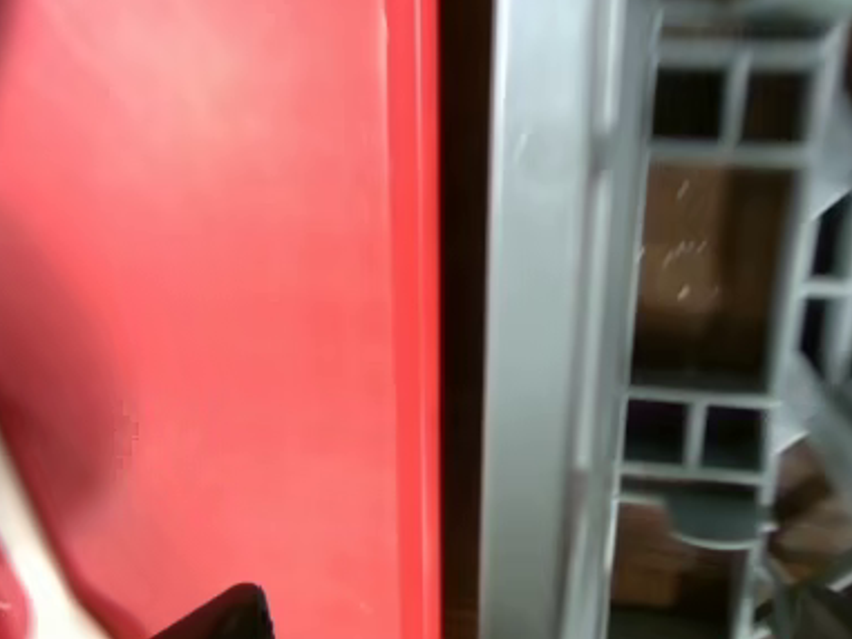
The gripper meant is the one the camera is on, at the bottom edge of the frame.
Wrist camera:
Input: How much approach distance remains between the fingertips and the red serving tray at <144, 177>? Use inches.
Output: approximately 4.3 in
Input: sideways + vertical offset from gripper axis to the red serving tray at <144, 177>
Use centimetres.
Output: 9.7 cm left and 3.7 cm up
